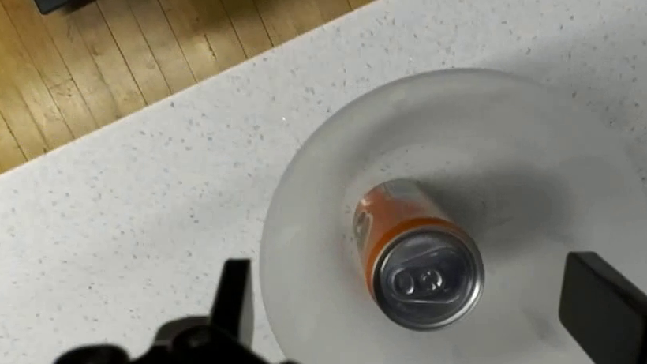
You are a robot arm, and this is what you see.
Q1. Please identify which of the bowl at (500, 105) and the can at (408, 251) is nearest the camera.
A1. can

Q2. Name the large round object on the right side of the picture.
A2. It is a translucent, whitish bowl or dish.

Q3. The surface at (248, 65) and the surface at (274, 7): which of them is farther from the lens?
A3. surface at (274, 7)

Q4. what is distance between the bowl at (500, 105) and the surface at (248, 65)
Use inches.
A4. 5.8

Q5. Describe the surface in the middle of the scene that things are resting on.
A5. It is a white speckled countertop.

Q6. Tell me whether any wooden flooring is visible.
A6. Yes, it is.

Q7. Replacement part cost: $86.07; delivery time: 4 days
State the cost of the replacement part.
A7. The replacement part costs $86.07.

